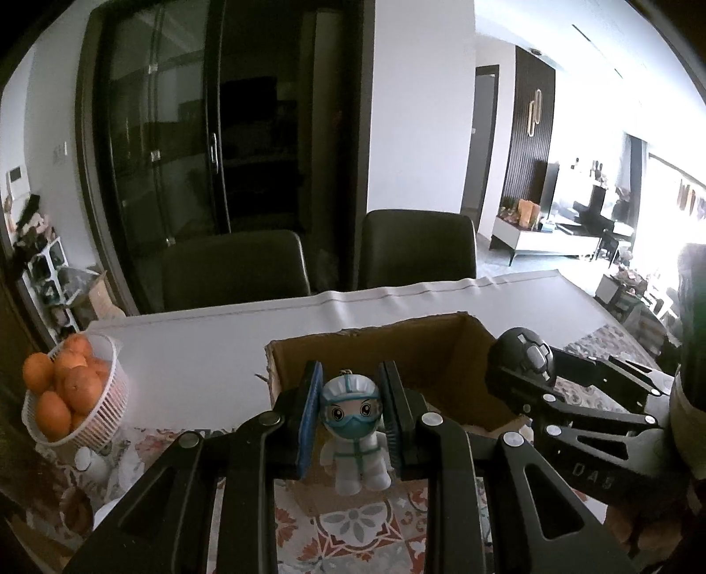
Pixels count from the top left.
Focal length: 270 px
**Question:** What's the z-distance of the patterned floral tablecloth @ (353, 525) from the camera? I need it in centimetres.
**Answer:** 22.5 centimetres

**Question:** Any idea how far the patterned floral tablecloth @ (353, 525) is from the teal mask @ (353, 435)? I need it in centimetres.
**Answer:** 23.6 centimetres

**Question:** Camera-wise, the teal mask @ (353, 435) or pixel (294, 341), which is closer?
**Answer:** the teal mask @ (353, 435)

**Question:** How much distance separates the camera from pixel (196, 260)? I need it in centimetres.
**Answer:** 54.8 centimetres

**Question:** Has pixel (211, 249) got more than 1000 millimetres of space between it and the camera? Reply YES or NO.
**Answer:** NO

